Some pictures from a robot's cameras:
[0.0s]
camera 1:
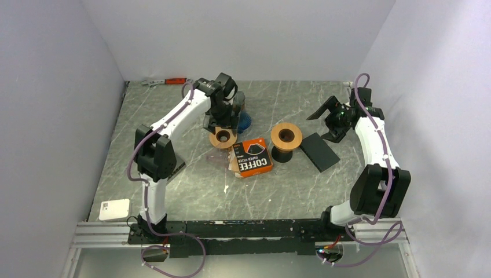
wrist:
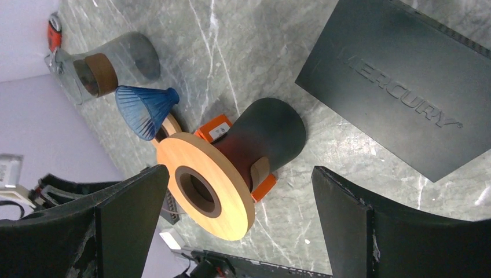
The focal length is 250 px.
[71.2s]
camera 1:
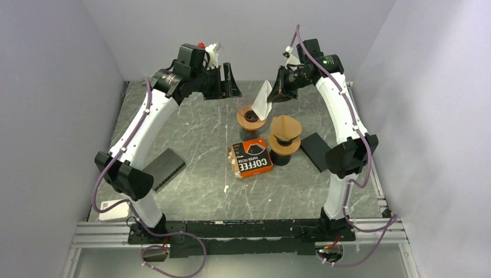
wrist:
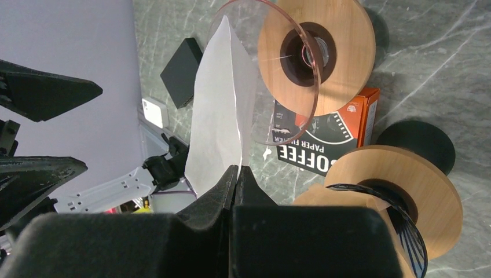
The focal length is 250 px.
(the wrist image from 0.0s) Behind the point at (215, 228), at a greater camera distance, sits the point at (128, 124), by 12.0 cm.
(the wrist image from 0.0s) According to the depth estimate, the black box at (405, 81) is 19.8 cm from the camera.
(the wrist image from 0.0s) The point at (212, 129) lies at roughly 36.5 cm from the camera.
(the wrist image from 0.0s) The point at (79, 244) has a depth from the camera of 7.3 cm.
